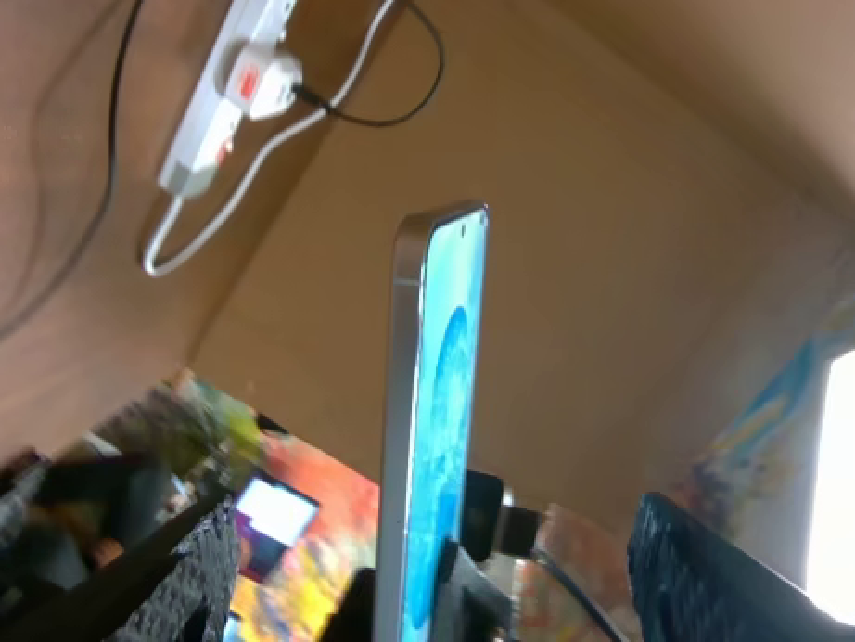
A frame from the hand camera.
Teleop question: on the wrist feed, do I drive up or down to aim at the white plug seen at [266, 69]?
Up.

How do I reposition the tool tip sideways and up or down so it's aimed at the socket?
Left 0.126 meters and up 0.081 meters.

Looking at the image, how far left or right of the fingertips is the white plug seen at [266, 69]?
Left 0.126 meters.

Give the along-axis distance from the fingertip plane to the socket.
Around 0.408 meters.

